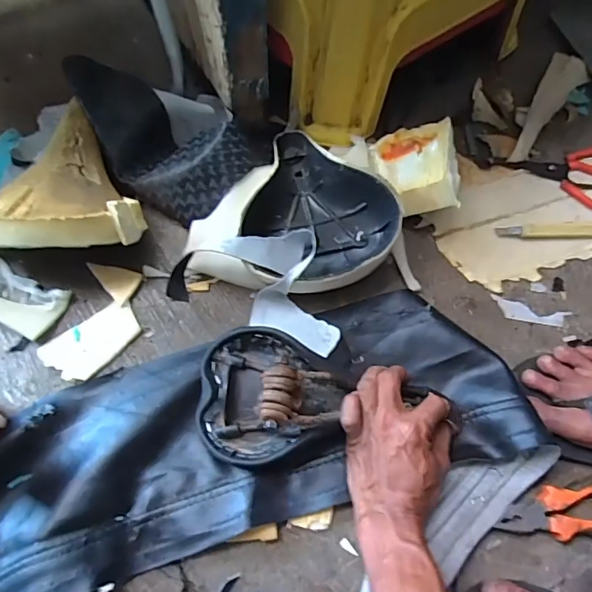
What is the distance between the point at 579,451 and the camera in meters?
0.509

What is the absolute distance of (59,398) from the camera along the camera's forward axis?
1.579 feet

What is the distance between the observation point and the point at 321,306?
1.821 feet

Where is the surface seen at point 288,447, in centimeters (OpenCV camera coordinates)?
(-0.8, 14.9, 46.2)

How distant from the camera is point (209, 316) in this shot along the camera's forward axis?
54.6 cm

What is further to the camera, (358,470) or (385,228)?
(385,228)

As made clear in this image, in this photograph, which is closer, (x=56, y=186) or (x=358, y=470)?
(x=358, y=470)

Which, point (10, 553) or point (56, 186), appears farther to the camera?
point (56, 186)

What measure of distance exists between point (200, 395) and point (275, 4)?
431 mm

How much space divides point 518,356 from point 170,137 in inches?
19.29

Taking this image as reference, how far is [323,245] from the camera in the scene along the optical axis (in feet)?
1.864

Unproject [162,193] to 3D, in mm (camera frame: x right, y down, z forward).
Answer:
(-159, -121, 560)

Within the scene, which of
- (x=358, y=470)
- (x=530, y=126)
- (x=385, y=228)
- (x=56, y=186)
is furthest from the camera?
(x=530, y=126)

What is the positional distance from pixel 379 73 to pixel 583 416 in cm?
43.2

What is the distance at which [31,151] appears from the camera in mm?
580

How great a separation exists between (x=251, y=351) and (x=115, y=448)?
0.169 m

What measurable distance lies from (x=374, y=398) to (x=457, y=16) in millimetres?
444

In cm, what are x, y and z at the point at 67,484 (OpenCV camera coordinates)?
(-22.4, 18.5, 44.5)

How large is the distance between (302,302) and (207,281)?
0.378 feet

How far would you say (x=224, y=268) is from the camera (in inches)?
21.71

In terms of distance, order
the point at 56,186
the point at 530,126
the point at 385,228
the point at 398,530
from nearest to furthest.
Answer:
the point at 398,530
the point at 56,186
the point at 385,228
the point at 530,126

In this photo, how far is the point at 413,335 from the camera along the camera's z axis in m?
0.545

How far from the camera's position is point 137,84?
0.587 meters
